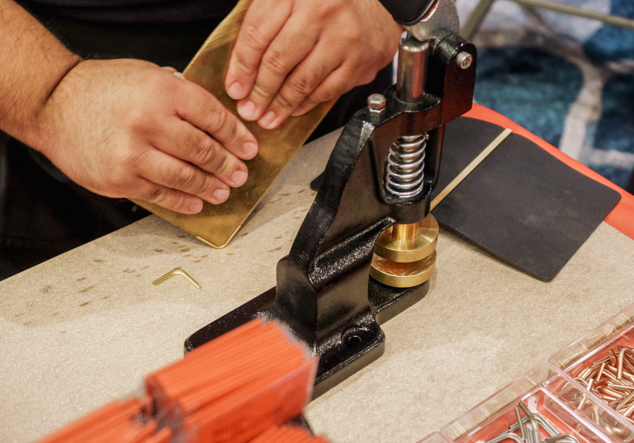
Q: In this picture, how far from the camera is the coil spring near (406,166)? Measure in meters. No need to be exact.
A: 0.66 m.
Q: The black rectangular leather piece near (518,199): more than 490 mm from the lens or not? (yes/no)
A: Yes.
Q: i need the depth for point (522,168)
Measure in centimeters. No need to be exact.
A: 84 cm.
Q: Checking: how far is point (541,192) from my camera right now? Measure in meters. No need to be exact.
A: 0.82 m.
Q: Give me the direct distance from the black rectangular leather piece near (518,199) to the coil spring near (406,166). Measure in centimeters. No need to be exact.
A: 19 cm.
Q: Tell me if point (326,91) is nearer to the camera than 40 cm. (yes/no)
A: No.
